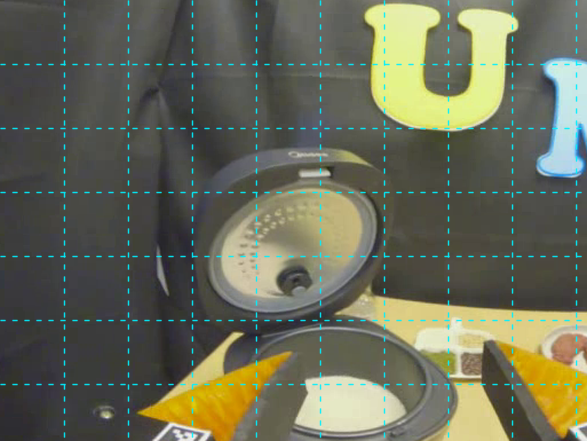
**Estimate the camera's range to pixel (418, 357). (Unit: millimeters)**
409mm

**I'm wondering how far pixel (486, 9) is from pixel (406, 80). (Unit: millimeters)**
300mm

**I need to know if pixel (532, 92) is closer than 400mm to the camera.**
nope

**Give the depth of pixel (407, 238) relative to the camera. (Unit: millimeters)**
834mm

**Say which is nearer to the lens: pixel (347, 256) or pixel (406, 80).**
pixel (347, 256)

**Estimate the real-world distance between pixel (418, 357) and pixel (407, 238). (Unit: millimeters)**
466mm

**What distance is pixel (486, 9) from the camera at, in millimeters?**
649mm

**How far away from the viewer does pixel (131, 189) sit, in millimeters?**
898mm

